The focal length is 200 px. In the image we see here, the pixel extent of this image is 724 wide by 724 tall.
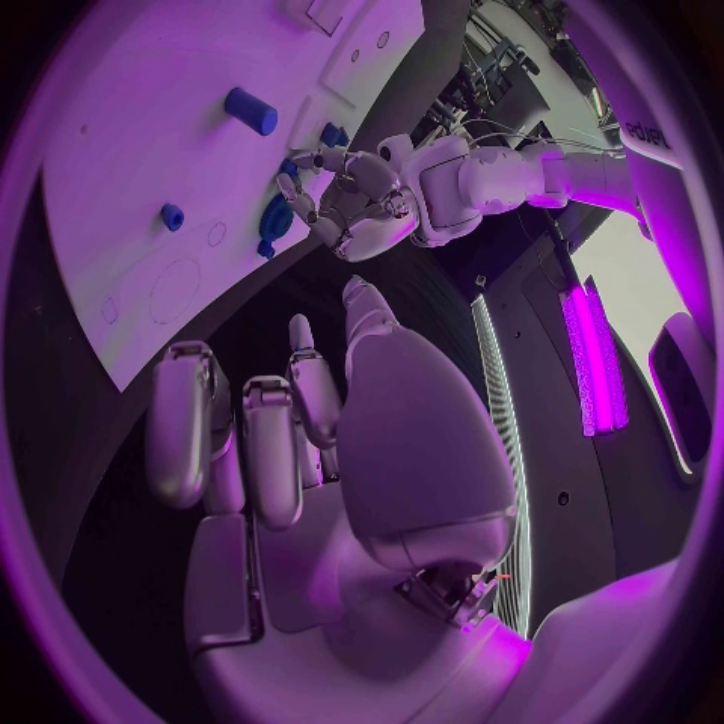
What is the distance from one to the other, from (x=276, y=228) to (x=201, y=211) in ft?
0.40

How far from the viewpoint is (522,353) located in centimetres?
195.5

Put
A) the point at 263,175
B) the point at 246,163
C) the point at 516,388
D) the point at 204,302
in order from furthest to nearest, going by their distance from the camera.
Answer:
the point at 516,388 > the point at 204,302 > the point at 263,175 > the point at 246,163

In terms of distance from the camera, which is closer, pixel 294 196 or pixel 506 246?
pixel 294 196

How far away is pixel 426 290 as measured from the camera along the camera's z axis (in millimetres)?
1982

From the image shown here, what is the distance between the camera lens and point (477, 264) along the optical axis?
2.68 meters

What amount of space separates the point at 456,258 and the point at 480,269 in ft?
1.41

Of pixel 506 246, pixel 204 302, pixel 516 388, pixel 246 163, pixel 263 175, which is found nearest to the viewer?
pixel 246 163

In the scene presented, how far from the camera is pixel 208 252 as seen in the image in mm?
168

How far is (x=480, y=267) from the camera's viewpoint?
105.87 inches

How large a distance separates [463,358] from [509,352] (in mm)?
740

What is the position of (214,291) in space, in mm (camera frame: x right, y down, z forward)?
(-180, -71, 217)

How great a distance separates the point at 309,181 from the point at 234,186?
0.15 m

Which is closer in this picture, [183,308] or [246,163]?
[246,163]

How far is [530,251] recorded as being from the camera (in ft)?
6.95

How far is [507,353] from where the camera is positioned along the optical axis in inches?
84.60

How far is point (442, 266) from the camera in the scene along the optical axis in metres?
2.77

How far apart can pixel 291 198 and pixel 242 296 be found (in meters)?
0.18

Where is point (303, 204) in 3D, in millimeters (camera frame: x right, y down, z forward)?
(-56, -135, 189)

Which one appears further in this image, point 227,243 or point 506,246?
point 506,246

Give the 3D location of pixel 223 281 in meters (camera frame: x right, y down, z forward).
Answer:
(-0.173, -0.084, 0.225)

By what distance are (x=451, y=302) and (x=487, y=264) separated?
3.373 feet

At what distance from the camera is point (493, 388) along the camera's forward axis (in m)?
2.15
